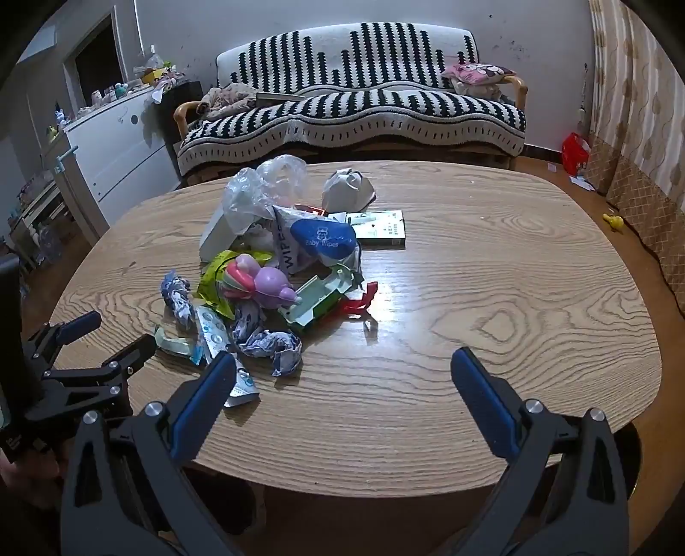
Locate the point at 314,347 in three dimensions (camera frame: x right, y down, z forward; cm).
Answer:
(-2.7, 6.3, 24.0)

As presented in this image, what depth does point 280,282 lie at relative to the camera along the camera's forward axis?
23.5 cm

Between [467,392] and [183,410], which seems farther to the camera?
[467,392]

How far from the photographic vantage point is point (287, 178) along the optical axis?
0.300m

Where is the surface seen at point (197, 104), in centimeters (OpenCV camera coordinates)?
(-77.5, -92.8, 98.6)

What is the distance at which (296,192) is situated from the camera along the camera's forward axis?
0.309 metres

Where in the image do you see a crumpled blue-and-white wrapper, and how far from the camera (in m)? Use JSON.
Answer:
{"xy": [269, 344], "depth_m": 0.214}

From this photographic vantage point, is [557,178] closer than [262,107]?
No

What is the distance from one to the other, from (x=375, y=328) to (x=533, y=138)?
2.230 meters

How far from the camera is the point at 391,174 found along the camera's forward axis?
45.6 centimetres

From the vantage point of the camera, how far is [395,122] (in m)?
0.885

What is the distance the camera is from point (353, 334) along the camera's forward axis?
0.245 meters

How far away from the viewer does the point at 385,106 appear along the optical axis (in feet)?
2.841

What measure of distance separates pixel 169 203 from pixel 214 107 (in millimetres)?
990

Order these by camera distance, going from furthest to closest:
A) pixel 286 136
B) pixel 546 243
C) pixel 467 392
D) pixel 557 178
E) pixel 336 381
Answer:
pixel 557 178, pixel 286 136, pixel 546 243, pixel 336 381, pixel 467 392

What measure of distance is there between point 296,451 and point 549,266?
0.361 meters

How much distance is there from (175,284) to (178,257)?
0.369 feet

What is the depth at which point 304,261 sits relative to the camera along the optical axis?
0.287 metres
